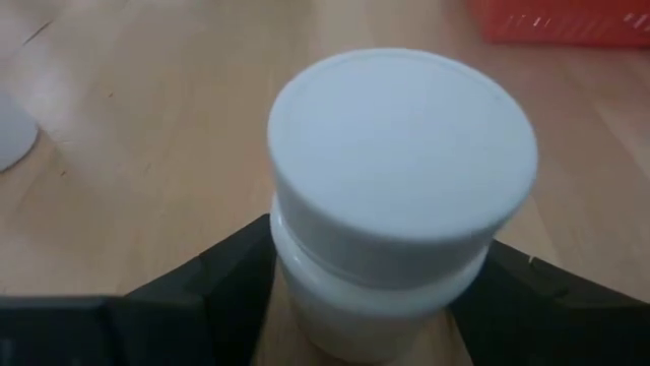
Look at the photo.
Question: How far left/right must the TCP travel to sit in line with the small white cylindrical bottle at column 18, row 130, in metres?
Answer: 0.114 m to the left

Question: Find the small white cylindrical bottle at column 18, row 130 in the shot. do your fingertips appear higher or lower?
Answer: lower

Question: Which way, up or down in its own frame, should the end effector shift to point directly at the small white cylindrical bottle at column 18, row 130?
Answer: up

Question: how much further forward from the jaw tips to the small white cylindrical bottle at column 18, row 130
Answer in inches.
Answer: 0.5 in

